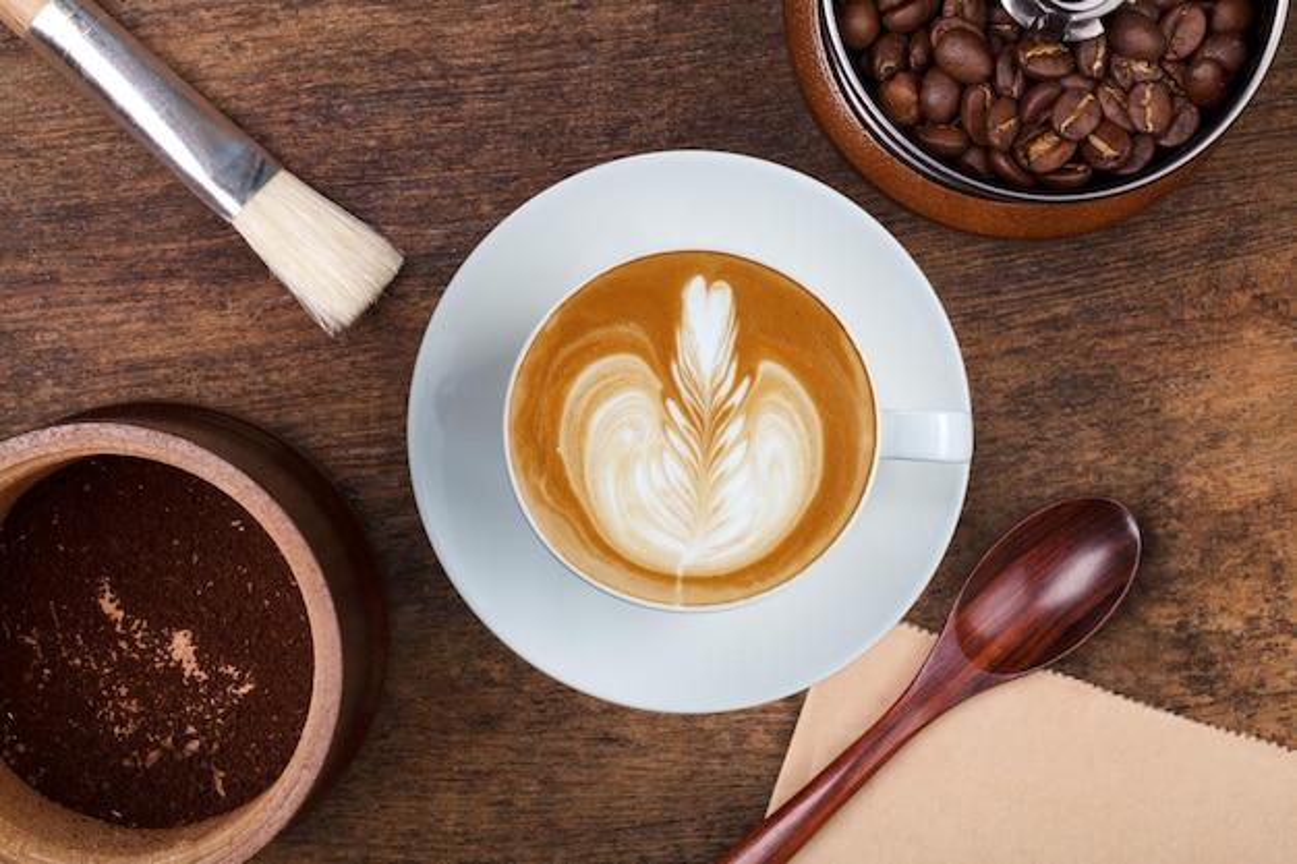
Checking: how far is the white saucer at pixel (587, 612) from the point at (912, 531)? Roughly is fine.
9cm
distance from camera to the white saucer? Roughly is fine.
56cm
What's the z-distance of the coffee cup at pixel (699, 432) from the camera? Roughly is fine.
53cm
